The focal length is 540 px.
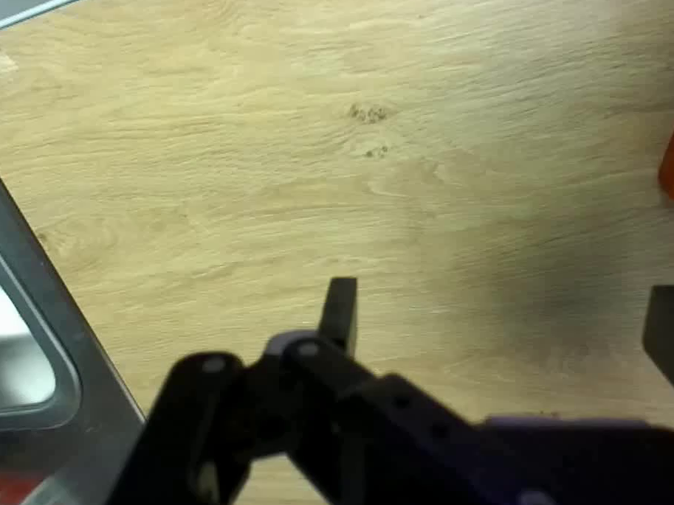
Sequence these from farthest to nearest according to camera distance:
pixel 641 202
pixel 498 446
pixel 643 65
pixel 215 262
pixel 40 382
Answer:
pixel 40 382 > pixel 215 262 > pixel 641 202 > pixel 643 65 > pixel 498 446

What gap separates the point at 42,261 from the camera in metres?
0.502

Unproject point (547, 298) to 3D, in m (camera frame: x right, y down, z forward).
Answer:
(0.150, 0.033, 0.374)

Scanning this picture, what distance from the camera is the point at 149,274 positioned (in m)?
0.483

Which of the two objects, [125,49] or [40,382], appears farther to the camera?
[40,382]

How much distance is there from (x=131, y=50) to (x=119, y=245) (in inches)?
6.53

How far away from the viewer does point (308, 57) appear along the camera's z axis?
0.347 m

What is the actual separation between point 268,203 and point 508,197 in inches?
6.88

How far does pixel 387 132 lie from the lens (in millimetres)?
353

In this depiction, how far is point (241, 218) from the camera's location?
42.4 cm

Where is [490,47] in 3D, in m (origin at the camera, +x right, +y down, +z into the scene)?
(0.090, -0.120, 0.309)

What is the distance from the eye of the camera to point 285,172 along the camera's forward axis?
39.3cm

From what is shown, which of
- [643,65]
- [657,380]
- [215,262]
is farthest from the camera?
[215,262]

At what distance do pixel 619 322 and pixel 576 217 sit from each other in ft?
0.288

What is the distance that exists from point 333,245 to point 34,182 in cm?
25.9

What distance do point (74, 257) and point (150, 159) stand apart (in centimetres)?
14.0

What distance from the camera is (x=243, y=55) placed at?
0.361m

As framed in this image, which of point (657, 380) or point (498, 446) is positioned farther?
point (657, 380)

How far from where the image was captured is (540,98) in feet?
1.027

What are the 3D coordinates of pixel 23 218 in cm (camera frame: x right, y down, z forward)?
(-26.8, -2.9, 49.6)

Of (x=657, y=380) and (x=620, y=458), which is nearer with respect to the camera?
(x=620, y=458)

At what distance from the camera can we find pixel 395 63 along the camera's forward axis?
13.03 inches

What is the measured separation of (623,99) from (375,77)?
14.8 centimetres
